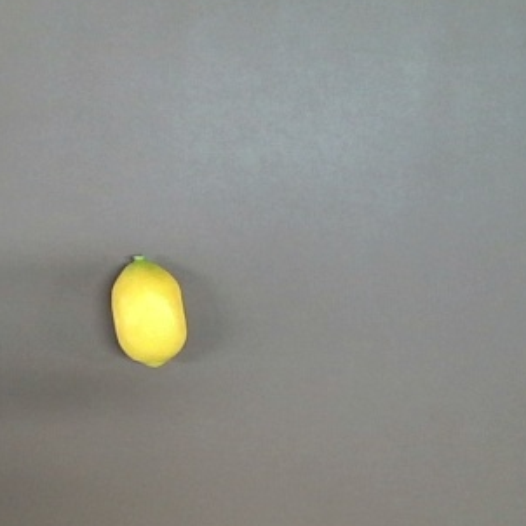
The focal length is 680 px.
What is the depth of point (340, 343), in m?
0.603
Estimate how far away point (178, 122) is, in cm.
56.1
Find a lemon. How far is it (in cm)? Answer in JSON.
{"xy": [147, 300], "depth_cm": 54.3}
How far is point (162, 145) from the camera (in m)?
0.565
